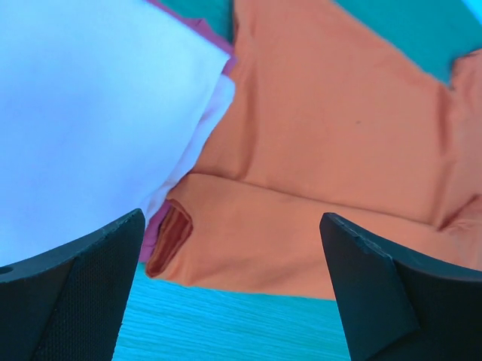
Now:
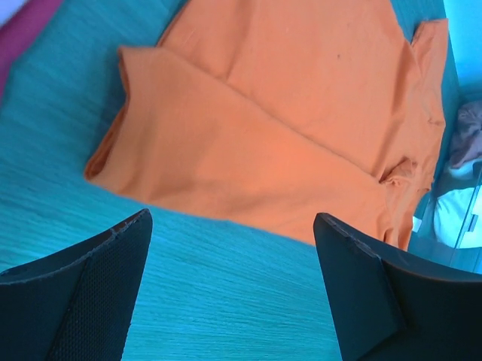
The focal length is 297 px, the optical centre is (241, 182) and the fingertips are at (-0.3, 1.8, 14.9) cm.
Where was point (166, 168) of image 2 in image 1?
[201, 256]
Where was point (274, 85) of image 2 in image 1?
[291, 169]
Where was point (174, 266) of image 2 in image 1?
[220, 335]
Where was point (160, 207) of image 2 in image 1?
[200, 286]
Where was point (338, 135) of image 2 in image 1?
[373, 194]
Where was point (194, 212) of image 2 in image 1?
[230, 288]
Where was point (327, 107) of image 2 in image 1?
[354, 171]
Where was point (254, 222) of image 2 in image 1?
[290, 290]
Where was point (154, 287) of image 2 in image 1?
[204, 355]
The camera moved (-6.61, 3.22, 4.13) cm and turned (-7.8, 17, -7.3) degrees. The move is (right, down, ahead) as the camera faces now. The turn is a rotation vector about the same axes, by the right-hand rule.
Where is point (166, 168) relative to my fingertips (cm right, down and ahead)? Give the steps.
Same point in image 1: (201, 256)
Lens distortion: small
With the camera's turn undone = (201, 256) rotated by (7.8, -17, 7.3) degrees = (99, 207)
Disparity in x = 99 - 166 = -67 px
Pixels from centre = 99 - 241 = -142 px
Depth = (focal length * move right - pixels from centre * move ahead) / disparity = (297 * (-6.61) - (-142) * 4.13) / (-67) = (-1963.17 - (-586.46)) / (-67) = -1376.71 / (-67) = 20.5 cm
Right of the camera = (x - centre x) * depth / focal length = (166 - 241) * 20.5 / 297 = -5.2 cm
Down from the camera = (y - centre y) * depth / focal length = (168 - 182) * 20.5 / 297 = -1.0 cm
From the fingertips = (right, down, depth) - fingertips = (-5.2, -1.0, 20.5) - (-0.3, 1.8, 14.9) = (-4.9, -2.8, 5.6) cm
Is that point where the fingertips would close? no
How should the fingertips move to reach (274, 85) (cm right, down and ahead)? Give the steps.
Same point in image 1: (291, 169)
Lens distortion: small
With the camera's turn undone = (291, 169) rotated by (7.8, -17, 7.3) degrees = (206, 129)
Disparity in x = 206 - 274 = -68 px
Pixels from centre = 206 - 241 = -35 px
Depth = (focal length * move right - pixels from centre * move ahead) / disparity = (297 * (-6.61) - (-35) * 4.13) / (-68) = (-1963.17 - (-144.55)) / (-68) = -1818.62 / (-68) = 26.7 cm
Right of the camera = (x - centre x) * depth / focal length = (274 - 241) * 26.7 / 297 = 3.0 cm
Down from the camera = (y - centre y) * depth / focal length = (85 - 182) * 26.7 / 297 = -8.7 cm
From the fingertips = (right, down, depth) - fingertips = (3.0, -8.7, 26.7) - (-0.3, 1.8, 14.9) = (3.3, -10.5, 11.8) cm
Is that point where the fingertips would close? no
